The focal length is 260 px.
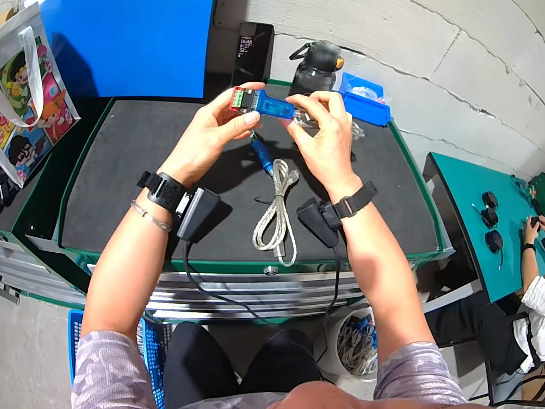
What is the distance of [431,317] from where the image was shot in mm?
1153

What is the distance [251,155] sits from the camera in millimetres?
458

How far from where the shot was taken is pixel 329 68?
0.469 m

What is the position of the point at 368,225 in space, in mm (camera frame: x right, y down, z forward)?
(131, 29, 337)

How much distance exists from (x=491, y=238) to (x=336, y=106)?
77.3cm

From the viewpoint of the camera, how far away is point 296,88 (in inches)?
20.54

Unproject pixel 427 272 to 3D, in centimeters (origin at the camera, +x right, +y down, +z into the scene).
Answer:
(100.0, 45.2, 143.9)

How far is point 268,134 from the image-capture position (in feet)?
1.653

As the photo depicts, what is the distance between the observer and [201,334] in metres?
0.643

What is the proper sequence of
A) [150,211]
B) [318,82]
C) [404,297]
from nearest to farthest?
[150,211]
[404,297]
[318,82]

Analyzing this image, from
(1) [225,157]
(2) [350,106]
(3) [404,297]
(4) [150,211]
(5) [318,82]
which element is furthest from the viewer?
(2) [350,106]

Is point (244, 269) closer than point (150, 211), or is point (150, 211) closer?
point (150, 211)

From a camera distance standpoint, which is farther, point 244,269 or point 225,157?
point 225,157

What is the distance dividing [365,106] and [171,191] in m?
0.491

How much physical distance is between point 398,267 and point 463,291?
639 millimetres

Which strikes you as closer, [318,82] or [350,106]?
[318,82]

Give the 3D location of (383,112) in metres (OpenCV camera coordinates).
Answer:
(0.268, -0.226, 0.564)

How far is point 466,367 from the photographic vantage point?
1042 mm

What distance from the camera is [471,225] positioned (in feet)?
2.224

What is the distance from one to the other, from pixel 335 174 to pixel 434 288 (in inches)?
61.03

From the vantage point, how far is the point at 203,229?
1.105 ft

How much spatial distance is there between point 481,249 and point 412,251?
0.480 m

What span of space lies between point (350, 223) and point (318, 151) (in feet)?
0.351
